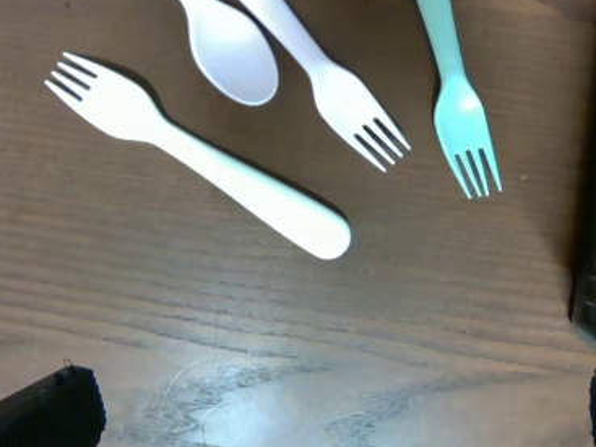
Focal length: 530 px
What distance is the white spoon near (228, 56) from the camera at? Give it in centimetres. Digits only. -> 24.9
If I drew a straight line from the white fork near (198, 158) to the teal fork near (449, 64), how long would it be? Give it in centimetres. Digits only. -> 12.8
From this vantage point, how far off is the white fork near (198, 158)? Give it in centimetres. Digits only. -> 25.3
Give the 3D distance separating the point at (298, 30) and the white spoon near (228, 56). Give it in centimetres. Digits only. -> 3.6
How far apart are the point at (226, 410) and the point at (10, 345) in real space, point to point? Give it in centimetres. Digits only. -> 10.4
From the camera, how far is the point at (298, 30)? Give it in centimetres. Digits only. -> 25.1
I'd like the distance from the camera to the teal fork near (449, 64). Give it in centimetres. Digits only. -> 24.8
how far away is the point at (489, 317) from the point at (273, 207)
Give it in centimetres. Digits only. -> 12.1
